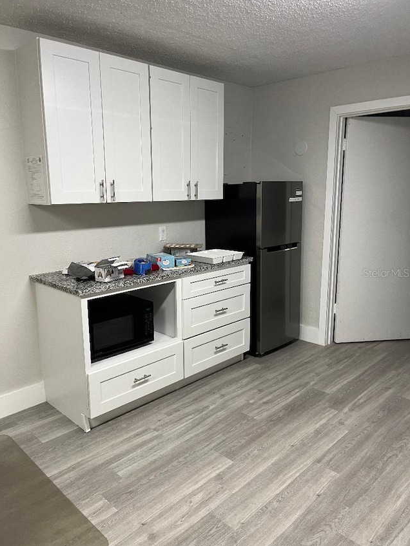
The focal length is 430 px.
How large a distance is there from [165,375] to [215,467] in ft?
2.74

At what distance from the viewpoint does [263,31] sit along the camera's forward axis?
271 centimetres

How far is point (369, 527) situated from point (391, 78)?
10.1 ft

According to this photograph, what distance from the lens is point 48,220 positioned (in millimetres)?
2914

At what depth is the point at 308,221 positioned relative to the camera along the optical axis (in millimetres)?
4023

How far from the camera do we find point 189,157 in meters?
3.31

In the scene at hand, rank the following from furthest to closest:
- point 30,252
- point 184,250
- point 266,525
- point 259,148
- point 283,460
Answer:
point 259,148 > point 184,250 > point 30,252 > point 283,460 > point 266,525

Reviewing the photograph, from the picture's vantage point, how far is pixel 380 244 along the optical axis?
157 inches

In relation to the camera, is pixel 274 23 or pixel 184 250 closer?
pixel 274 23

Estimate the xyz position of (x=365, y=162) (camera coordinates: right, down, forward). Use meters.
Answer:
(1.41, -0.97, 3.80)

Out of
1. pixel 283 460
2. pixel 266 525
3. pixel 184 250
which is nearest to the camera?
pixel 266 525

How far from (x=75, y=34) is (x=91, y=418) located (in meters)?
2.41

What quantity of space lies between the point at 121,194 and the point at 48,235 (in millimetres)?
564

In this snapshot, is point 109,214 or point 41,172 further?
point 109,214

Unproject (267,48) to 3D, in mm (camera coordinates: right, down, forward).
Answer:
(438, -1582, 3046)

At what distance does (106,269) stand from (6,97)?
3.99 ft

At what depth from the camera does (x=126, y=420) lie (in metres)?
2.81

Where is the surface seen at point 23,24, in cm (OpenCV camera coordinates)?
(-108, -148, 257)

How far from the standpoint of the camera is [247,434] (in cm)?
264

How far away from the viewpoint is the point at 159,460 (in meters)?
2.40

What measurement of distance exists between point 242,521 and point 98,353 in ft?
4.18

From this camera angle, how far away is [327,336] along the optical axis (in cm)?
407
